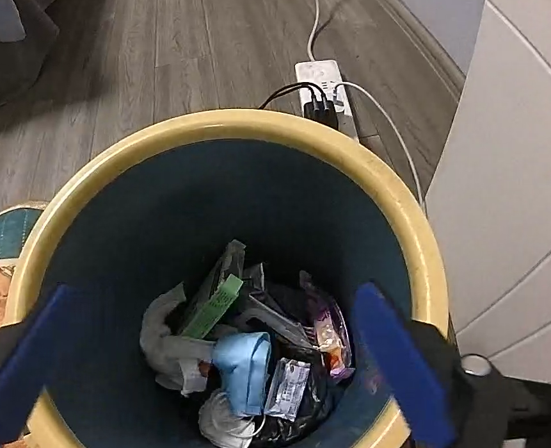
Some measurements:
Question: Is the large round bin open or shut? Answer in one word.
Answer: Open

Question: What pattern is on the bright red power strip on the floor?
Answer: The power strip is white, not red.

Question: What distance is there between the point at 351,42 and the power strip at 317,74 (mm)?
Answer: 156

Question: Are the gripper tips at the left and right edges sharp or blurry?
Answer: They look blurry.

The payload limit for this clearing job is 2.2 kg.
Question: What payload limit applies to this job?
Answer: The payload limit is 2.2 kg.

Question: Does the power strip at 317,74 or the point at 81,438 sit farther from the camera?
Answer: power strip at 317,74

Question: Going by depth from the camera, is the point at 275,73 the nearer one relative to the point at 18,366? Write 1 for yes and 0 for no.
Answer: 0

